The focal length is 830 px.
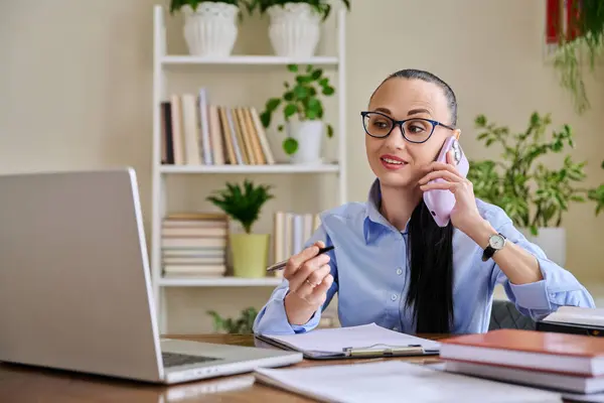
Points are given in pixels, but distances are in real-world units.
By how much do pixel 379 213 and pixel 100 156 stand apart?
1.86 m

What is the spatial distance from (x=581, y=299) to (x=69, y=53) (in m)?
2.44

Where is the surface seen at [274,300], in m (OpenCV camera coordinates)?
(-0.05, 0.19, 1.61)

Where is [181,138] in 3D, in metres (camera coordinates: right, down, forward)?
(-0.46, -0.24, 3.15)

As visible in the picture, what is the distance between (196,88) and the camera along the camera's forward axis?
3396 millimetres

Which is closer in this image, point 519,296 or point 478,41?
point 519,296

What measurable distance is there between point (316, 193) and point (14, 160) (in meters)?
1.24

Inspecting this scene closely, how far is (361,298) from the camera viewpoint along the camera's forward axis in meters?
1.80

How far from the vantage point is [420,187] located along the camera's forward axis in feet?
5.64

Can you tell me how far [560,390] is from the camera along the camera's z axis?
0.95m

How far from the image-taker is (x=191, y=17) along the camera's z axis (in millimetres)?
3137

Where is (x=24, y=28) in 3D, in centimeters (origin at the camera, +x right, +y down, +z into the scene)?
(-114, -71, 339)

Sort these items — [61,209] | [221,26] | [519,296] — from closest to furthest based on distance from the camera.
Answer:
[61,209], [519,296], [221,26]

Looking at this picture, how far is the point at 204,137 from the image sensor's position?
3.13 meters

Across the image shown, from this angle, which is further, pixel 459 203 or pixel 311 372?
pixel 459 203

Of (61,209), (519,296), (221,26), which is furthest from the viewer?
(221,26)

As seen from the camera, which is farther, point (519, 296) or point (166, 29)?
point (166, 29)

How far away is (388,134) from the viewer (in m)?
1.77

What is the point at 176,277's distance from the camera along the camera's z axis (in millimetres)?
3104

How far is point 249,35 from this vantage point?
339 centimetres

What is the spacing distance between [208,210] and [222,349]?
2.13 m

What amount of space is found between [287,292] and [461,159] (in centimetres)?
49

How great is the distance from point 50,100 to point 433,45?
1585 millimetres
